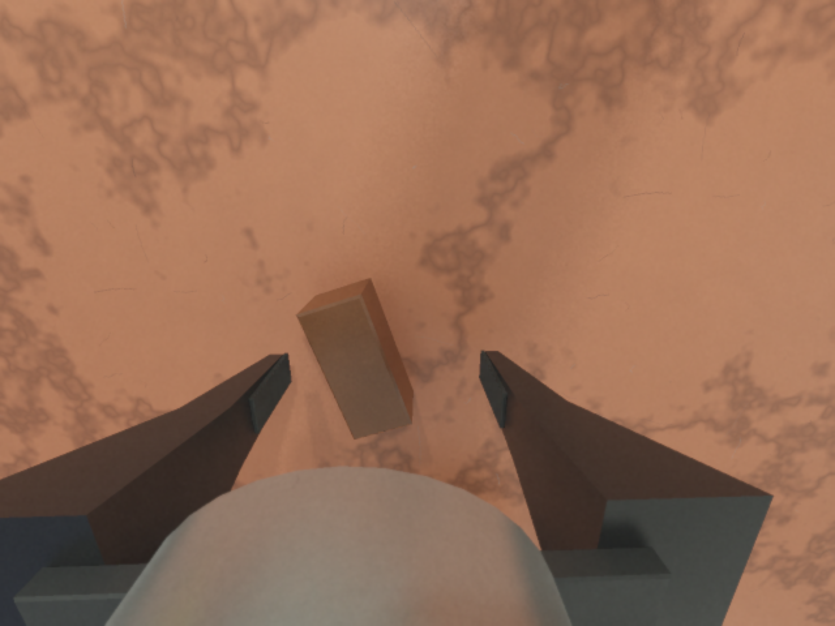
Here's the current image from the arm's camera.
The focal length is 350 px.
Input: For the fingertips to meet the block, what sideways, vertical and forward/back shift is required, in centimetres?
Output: left 1, up 1, back 1
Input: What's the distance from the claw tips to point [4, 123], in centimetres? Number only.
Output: 20
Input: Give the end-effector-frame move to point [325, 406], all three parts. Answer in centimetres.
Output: left 4, down 4, forward 2
